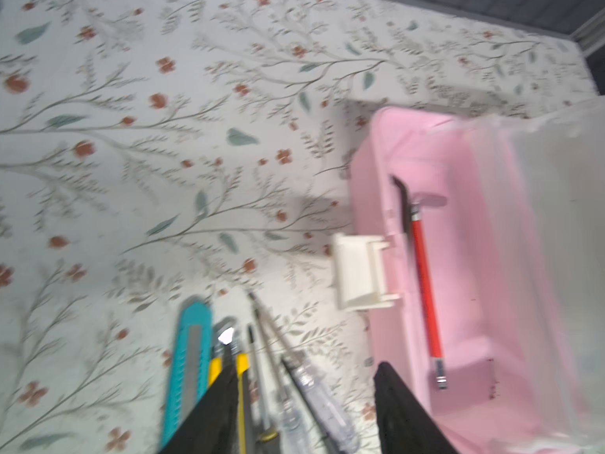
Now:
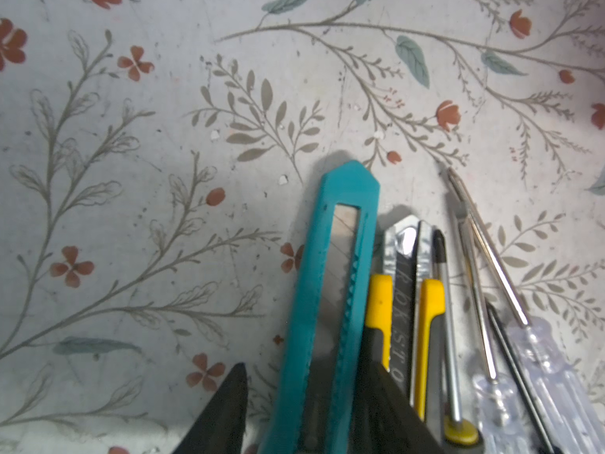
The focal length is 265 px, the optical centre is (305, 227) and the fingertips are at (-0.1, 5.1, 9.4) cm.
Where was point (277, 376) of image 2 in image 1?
[163, 430]
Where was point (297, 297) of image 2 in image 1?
[171, 380]
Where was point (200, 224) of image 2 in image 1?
[113, 351]
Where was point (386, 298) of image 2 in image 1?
[216, 370]
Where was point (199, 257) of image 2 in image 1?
[113, 370]
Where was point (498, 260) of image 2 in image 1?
[286, 334]
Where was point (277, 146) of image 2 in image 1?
[157, 299]
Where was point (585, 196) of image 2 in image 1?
[328, 290]
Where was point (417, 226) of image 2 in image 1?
[233, 327]
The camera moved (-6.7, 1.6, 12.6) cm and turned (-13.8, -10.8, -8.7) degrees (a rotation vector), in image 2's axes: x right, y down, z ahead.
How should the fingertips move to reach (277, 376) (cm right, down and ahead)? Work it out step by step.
In image 1: (163, 430)
Lens distortion: small
Without the rotation = (163, 430) rotated by (13.8, 10.8, 8.7) degrees = (216, 317)
Parallax in x = 216 − 277 = -61 px
Pixels from centre = 216 − 305 = -89 px
Depth = (focal length × move right − pixels from centre × move ahead) / parallax = (265 × (-6.7) − (-89) × 12.6) / (-61) = (-1775.5 − (-1121.4)) / (-61) = -654.1 / (-61) = 10.7 cm
Right of the camera ≈ -1.2 cm
Down from the camera ≈ 5.6 cm
Offset = (right, down, depth) − fingertips = (-1.2, 5.6, 10.7) − (-0.1, 5.1, 9.4) = (-1.1, 0.5, 1.3) cm
Between the fingers? maybe
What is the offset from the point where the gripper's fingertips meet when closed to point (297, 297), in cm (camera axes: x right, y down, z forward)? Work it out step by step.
In image 1: (171, 380)
Lens distortion: small
Without the rotation = (171, 380) rotated by (13.8, 10.8, 8.7) degrees = (224, 282)
Parallax in x = 224 − 297 = -73 px
Pixels from centre = 224 − 305 = -81 px
Depth = (focal length × move right − pixels from centre × move ahead) / parallax = (265 × (-6.7) − (-81) × 12.6) / (-73) = (-1775.5 − (-1020.6)) / (-73) = -754.9 / (-73) = 10.3 cm
Right of the camera = (x − centre x) × depth / focal length = (297 − 305) × 10.3 / 265 = -0.3 cm
Down from the camera = (y − centre y) × depth / focal length = (297 − 227) × 10.3 / 265 = 2.7 cm
Offset = (right, down, depth) − fingertips = (-0.3, 2.7, 10.3) − (-0.1, 5.1, 9.4) = (-0.2, -2.4, 0.9) cm
Between the fingers? no
